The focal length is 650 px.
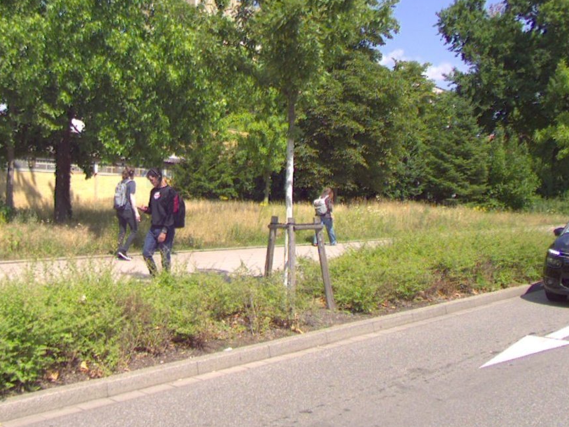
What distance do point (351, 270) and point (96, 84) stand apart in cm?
878

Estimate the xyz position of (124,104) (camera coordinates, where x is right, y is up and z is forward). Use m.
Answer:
(-3.41, 2.24, 13.64)

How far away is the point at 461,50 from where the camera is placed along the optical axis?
4984cm

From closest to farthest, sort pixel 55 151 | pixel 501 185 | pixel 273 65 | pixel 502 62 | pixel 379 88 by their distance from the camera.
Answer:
pixel 273 65
pixel 55 151
pixel 379 88
pixel 501 185
pixel 502 62

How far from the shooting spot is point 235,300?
7.45 metres

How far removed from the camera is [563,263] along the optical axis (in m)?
11.0

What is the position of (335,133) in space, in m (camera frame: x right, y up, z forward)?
(2.09, 3.33, 29.33)

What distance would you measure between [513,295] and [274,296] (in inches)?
215

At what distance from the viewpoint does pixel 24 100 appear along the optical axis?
12.2m

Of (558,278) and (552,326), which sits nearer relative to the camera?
(552,326)

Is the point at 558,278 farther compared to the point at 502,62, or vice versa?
the point at 502,62

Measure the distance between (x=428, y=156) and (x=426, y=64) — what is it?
9.56 m

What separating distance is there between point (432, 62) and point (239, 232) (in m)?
35.8

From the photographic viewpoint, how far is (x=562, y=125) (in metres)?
20.3

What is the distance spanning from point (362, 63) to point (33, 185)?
15500mm

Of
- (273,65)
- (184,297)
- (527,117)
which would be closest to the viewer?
(184,297)

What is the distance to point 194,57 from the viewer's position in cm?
789

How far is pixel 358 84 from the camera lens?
2940cm

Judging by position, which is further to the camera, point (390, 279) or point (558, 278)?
point (558, 278)

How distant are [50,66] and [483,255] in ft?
27.4

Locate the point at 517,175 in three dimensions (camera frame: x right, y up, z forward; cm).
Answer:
(1290, 213, 4108)

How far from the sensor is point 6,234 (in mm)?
12094

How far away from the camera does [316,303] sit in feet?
25.4
